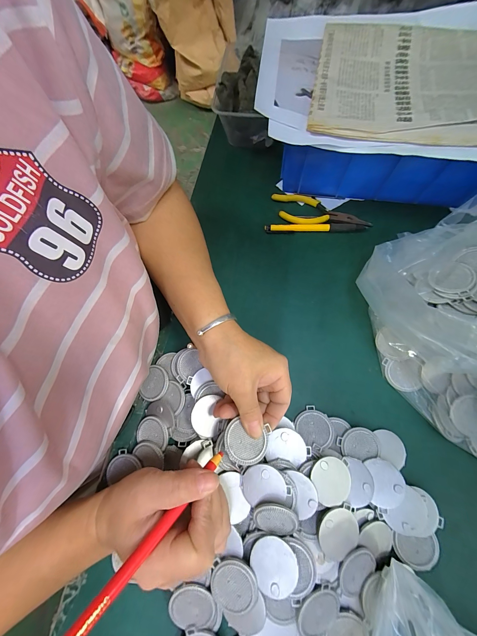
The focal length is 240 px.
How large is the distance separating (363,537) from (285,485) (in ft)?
0.292

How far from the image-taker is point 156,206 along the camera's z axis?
24.0cm

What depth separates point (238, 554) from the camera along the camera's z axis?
0.213m

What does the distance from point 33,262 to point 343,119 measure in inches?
13.24

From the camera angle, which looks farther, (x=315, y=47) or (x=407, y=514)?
(x=315, y=47)

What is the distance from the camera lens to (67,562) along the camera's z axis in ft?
0.611

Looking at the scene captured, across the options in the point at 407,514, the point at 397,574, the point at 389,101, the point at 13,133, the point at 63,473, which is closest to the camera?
the point at 13,133

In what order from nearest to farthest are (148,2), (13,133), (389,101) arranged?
(13,133)
(389,101)
(148,2)

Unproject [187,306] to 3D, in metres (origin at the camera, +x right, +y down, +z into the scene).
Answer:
(-0.049, -0.011, 0.229)

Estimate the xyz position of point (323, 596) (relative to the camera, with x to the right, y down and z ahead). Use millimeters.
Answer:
(72, 237, 201)

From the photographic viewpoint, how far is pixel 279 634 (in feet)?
0.663

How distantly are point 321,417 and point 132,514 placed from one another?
0.627 ft

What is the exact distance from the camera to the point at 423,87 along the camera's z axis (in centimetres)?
27.8

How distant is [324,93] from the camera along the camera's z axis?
28.7 centimetres

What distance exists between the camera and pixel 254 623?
0.200 m

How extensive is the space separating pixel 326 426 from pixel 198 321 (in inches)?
6.94

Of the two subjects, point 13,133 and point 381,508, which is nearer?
point 13,133

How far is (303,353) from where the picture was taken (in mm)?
289

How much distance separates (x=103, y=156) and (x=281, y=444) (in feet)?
0.933

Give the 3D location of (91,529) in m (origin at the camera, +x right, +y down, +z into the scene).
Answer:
(-0.117, 0.168, 0.189)

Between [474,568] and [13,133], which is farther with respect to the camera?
[474,568]

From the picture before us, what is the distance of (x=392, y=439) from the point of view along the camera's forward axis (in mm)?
253

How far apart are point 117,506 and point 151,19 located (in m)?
2.476
